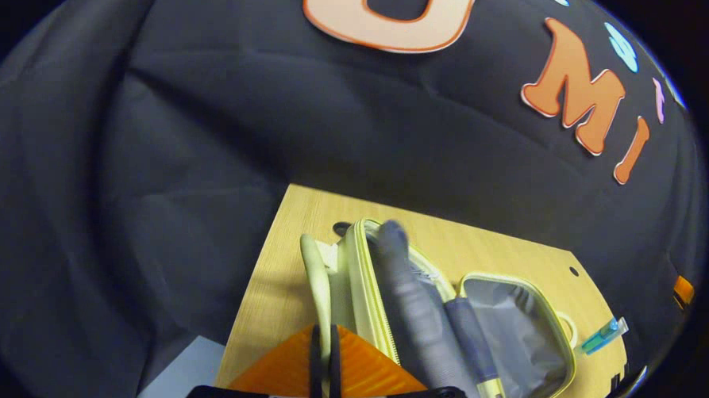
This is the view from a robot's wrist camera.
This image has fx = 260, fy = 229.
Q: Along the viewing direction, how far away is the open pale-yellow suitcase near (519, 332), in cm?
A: 33.9 centimeters, roughly.
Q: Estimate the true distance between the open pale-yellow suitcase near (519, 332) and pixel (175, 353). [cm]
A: About 108.2 centimeters.
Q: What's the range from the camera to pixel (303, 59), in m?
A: Somewhere near 0.404 meters.
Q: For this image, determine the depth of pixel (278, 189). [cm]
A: About 60.1 centimeters.
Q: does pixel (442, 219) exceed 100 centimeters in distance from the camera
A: Nope
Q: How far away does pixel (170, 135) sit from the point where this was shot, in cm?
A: Its depth is about 42.6 centimeters.
